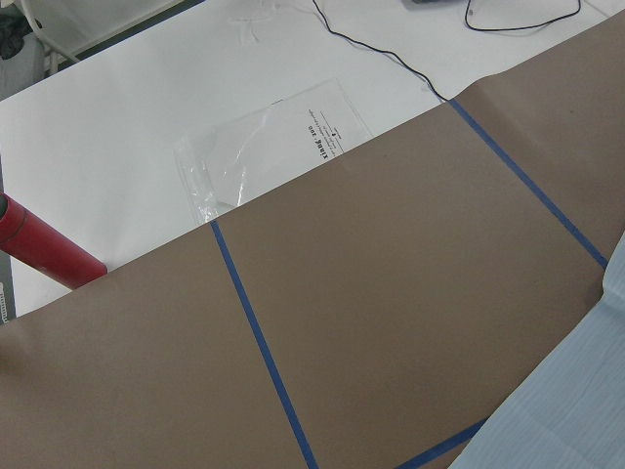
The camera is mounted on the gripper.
[request] Ranking pixel (107,123) and pixel (280,209) by distance from the camera, which comes out farther?
[reply] pixel (107,123)
[request] Pixel (84,405) — depth?
[reply] 57 cm
[request] What's the as-the-crow-flies distance from pixel (107,123) to pixel (196,288)?
[reply] 55 cm
[request] How much distance separates the camera from pixel (496,378)?
[reply] 49 cm
[request] At what distance from the camera does pixel (196,288) appear?
[reply] 62 cm
